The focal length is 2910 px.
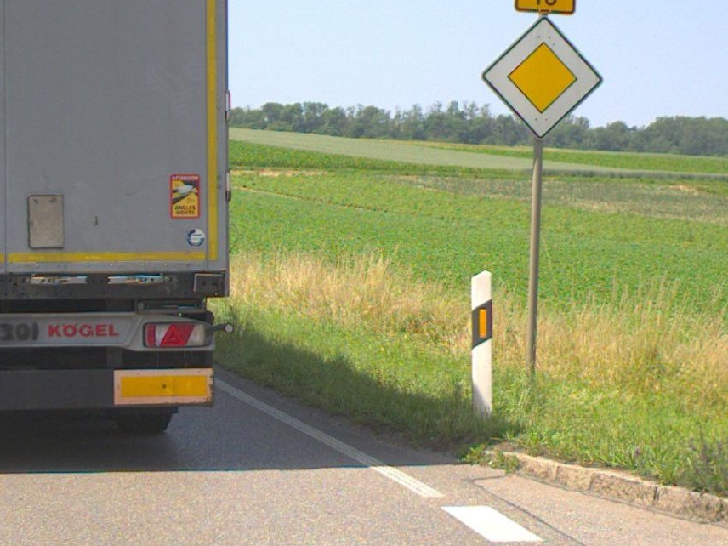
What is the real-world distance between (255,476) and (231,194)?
1.69m

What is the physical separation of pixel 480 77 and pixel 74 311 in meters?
3.12

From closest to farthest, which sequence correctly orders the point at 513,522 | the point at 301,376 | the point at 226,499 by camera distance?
the point at 513,522 < the point at 226,499 < the point at 301,376

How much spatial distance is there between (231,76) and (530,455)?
2832 millimetres

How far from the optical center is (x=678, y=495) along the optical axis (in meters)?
14.6

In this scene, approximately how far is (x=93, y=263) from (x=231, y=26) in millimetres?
1486

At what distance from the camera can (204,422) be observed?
60.4 feet

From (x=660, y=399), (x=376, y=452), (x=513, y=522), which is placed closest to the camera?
(x=513, y=522)

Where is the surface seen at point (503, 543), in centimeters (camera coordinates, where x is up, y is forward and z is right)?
(-124, 1345, 64)

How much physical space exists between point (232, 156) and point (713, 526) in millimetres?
3460

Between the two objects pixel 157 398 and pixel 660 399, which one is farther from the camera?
pixel 660 399

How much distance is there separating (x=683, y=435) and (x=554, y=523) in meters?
3.26

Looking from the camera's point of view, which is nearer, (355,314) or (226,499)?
(226,499)

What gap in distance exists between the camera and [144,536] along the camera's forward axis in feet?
45.1

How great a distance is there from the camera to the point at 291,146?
52.5ft

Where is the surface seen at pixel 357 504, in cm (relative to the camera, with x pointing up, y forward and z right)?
(-119, 1510, -4)

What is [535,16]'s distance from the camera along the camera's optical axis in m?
18.9

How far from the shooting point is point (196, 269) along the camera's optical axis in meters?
16.0

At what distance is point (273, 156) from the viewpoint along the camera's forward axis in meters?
16.0

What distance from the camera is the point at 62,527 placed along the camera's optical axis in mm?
14034

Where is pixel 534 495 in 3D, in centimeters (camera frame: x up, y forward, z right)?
(-118, 1556, 91)

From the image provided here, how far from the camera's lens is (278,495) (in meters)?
15.5

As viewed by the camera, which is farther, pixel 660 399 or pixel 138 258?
pixel 660 399
